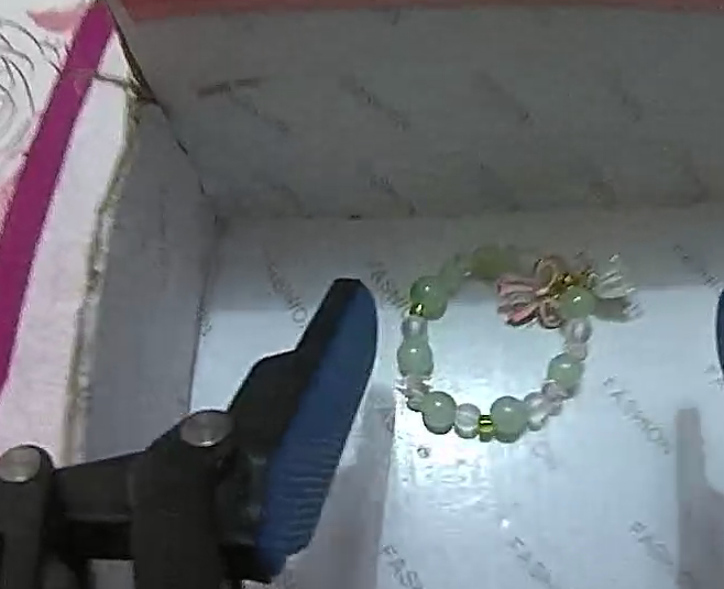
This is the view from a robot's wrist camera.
### How far is point (317, 579) from where the picture was taken in mm?
I'd say 138 mm.

### How far back from the lens is point (658, 534) in mm?
Point (658, 534) sits about 133 mm away.

### Where along the depth axis is point (122, 358), counting from the camera in mm?
124 mm, roughly.

### dist point (457, 17) to point (122, 358) in mm?
Estimated: 89 mm.

### At what distance from the camera does point (7, 121) appear in mm?
The depth is 191 mm.

### Point (457, 17): more than 200 mm from the lens or not?
no

